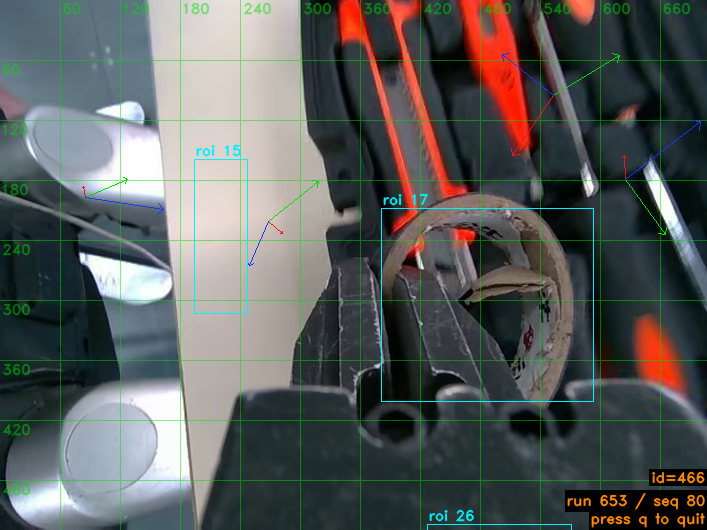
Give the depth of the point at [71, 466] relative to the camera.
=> Somewhere near 258 mm.
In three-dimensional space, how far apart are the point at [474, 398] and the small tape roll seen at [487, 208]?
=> roughly 67 mm
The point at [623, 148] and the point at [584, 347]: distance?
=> I'd say 78 mm.
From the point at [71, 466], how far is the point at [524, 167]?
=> About 295 mm, straight-line.
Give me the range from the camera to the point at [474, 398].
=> Depth: 64 mm.
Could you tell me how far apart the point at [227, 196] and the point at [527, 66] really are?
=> Looks like 136 mm.
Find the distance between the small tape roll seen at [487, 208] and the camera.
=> 118 mm or so.
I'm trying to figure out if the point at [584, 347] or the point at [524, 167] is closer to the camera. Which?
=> The point at [584, 347] is closest.
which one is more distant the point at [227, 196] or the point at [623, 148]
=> The point at [227, 196] is deeper.
